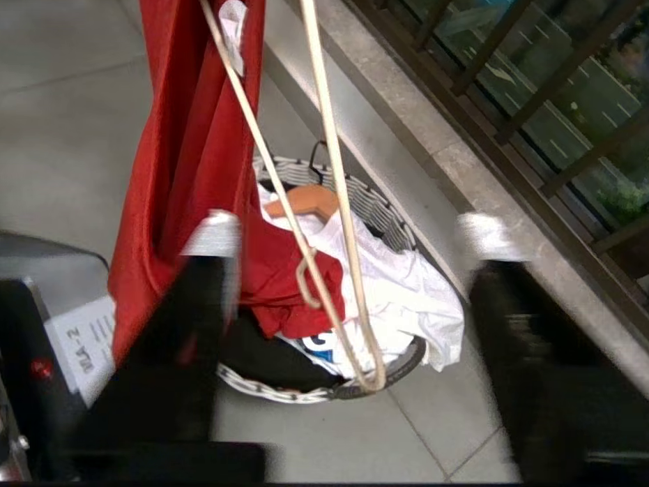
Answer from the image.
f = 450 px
Pick the farther one: point (470, 26) or point (109, 21).
Point (109, 21).
camera to point (481, 29) distance pls
Measure in millimeters. A rough figure will do.
824 mm.
what's the real distance point (606, 159) to point (481, 29)
Measure in millimeters. A rough figure will do.
317 mm.
If I drew a straight line from point (39, 153) to point (470, 26), how long would it be? Measure in millimeters. A rough figure will do.
916 mm.
At what distance from the camera does point (404, 438) appear? Measure in millimeters. A rough figure will do.
896 mm.
Estimate the distance between the camera and point (39, 153). Measure in millimeters. A rough figure will do.
948 mm.
Depth reading at point (30, 278)? Measure in millimeters. A rough figure will do.
597 mm.
What is the distance between the camera and point (606, 159)? Measure in millimeters. A rough figure will do.
742 mm.
